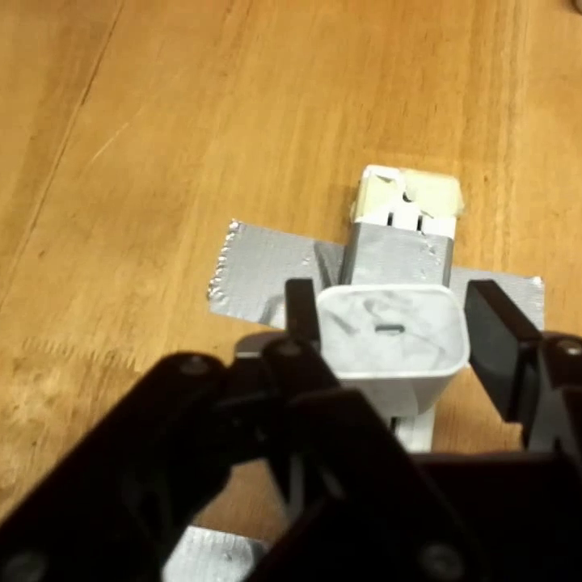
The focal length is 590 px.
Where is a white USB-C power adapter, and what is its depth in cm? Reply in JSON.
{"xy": [398, 352], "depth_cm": 15.8}
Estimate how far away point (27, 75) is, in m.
0.324
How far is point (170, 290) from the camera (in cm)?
27.8
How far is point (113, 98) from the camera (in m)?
0.318
